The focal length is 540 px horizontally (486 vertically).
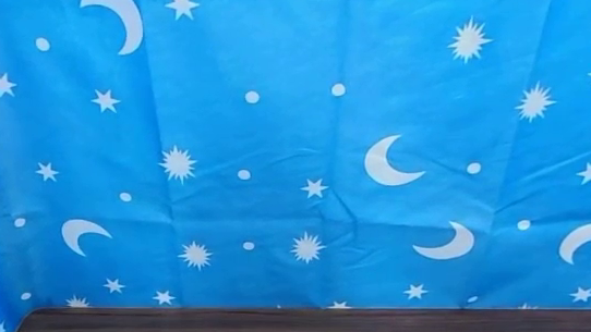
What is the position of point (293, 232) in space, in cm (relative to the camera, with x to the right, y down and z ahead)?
(-0.4, 9.2, 67.1)

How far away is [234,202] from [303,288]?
18.2cm

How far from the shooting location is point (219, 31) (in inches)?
21.13

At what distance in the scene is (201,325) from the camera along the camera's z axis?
71.4cm

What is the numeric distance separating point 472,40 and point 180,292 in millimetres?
498

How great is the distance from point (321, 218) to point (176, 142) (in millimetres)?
203

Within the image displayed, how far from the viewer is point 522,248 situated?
2.221ft

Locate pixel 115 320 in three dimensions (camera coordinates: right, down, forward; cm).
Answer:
(-25.7, 24.4, 72.4)

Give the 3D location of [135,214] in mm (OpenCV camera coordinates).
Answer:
(-203, 68, 658)

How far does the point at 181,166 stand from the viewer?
617 millimetres

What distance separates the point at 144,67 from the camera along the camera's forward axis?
55.6cm

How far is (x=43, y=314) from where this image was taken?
72.6 cm

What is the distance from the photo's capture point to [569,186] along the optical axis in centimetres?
63.9

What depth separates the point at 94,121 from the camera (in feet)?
1.95

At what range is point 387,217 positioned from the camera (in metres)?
0.65
